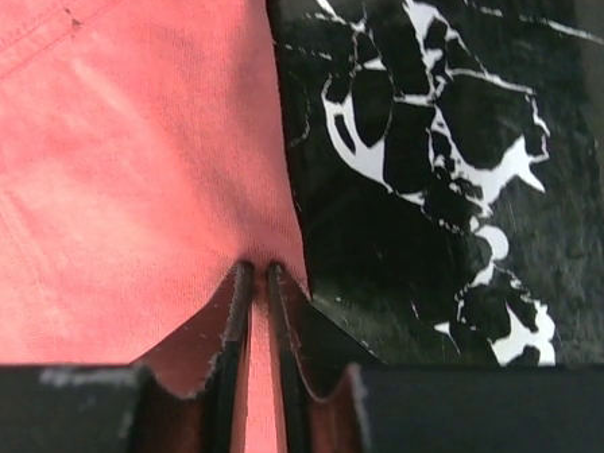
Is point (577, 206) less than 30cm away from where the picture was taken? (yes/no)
Yes

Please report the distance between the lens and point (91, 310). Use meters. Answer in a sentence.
Seen from the camera, point (91, 310) lies at a depth of 0.163m.

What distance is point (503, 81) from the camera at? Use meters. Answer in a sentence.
Point (503, 81) lies at roughly 0.132m from the camera.

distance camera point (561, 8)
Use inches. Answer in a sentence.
The camera sees point (561, 8) at a depth of 4.9in.

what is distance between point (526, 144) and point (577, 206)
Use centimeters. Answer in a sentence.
The real-world distance between point (526, 144) and point (577, 206) is approximately 2.1cm.

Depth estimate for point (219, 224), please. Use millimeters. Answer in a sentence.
From the viewpoint of this photo, point (219, 224) is 147mm away.

